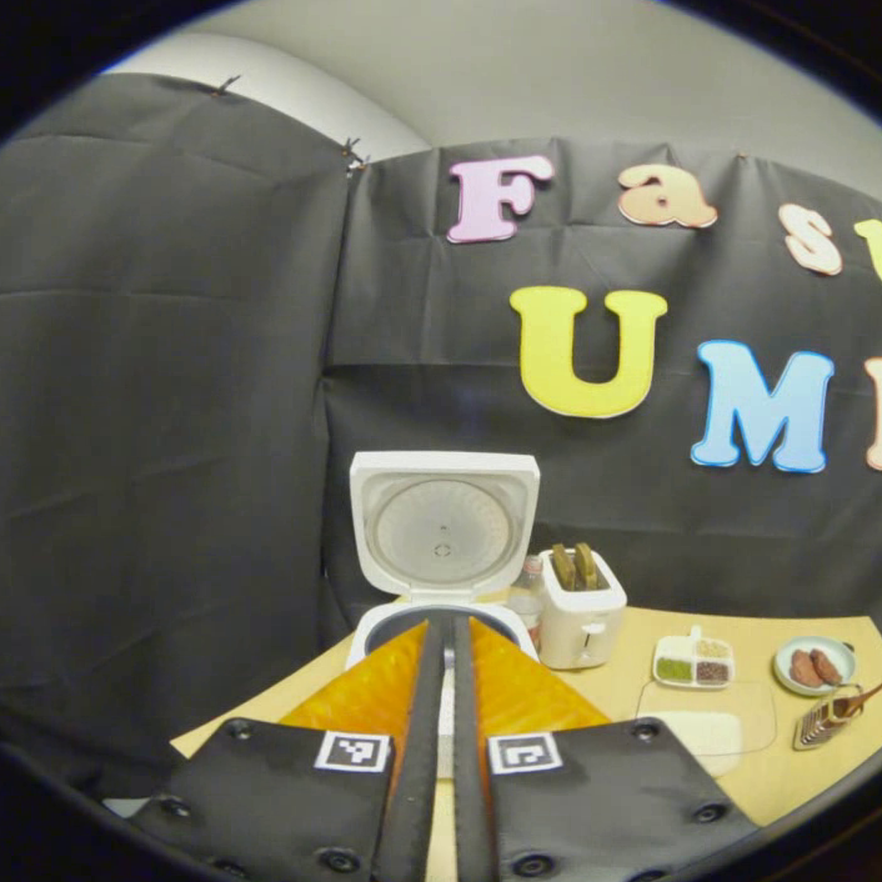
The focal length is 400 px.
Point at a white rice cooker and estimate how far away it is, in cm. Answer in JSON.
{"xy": [444, 534], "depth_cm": 60.7}
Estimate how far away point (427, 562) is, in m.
0.626
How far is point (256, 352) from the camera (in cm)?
92.2
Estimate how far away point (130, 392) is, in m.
0.618
